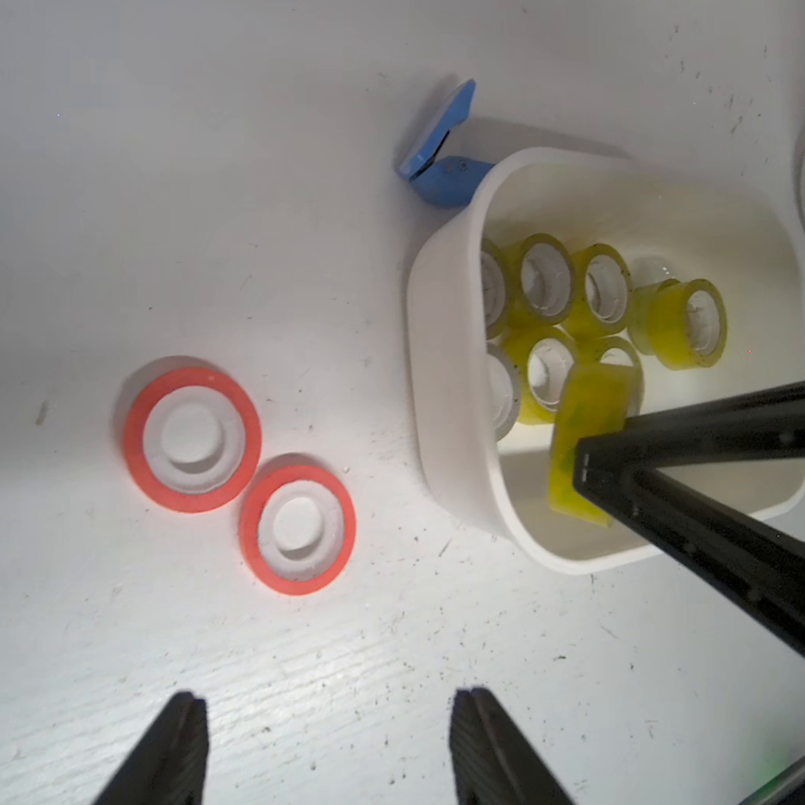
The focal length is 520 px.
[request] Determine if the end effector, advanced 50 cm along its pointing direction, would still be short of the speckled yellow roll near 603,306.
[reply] No.
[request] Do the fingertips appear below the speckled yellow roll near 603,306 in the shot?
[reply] Yes.
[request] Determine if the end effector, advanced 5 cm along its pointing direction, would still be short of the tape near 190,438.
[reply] Yes.
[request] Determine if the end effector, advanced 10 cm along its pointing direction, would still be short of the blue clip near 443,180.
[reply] Yes.
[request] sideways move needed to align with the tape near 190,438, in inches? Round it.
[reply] 2 left
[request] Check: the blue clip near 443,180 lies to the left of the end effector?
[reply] No.
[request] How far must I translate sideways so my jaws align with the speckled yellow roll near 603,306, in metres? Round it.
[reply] 0.16 right
